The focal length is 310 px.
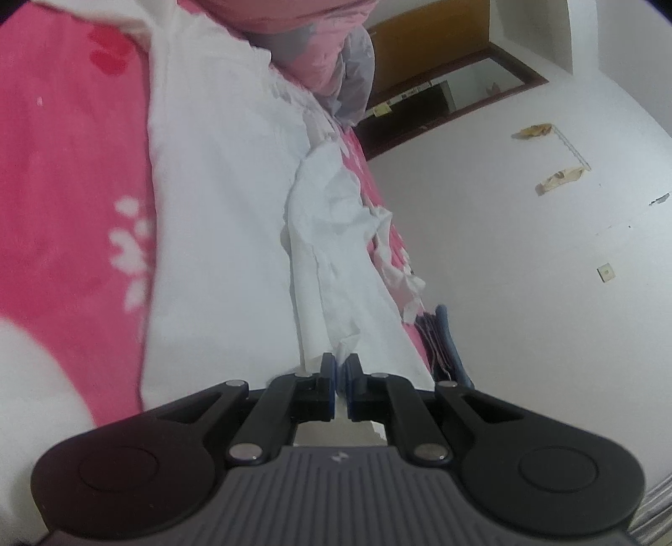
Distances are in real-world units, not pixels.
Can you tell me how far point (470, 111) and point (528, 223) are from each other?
986 millimetres

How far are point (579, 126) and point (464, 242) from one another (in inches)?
47.97

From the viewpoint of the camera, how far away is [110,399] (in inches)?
3.25

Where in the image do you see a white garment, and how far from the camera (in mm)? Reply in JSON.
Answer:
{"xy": [219, 201], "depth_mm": 186}

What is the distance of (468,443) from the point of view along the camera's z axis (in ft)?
0.211

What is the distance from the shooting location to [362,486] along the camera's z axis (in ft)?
0.164

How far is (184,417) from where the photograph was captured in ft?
0.241

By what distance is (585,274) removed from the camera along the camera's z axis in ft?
4.070

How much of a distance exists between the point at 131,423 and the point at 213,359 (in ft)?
0.241

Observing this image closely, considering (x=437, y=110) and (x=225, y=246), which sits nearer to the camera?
(x=225, y=246)

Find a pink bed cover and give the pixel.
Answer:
(62, 168)

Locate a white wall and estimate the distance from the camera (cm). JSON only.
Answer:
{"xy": [525, 252], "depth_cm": 144.0}

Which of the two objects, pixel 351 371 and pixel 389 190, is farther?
pixel 389 190

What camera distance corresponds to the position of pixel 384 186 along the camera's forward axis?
202.2cm

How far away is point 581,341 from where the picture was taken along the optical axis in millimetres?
1167

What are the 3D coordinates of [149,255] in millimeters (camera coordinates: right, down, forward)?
(-89, -15, 127)

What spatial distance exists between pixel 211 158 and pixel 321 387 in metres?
0.176

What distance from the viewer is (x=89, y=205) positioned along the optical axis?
0.329ft

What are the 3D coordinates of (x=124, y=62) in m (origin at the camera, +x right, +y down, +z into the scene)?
(-0.153, -0.160, 0.139)

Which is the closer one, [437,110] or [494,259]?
[494,259]
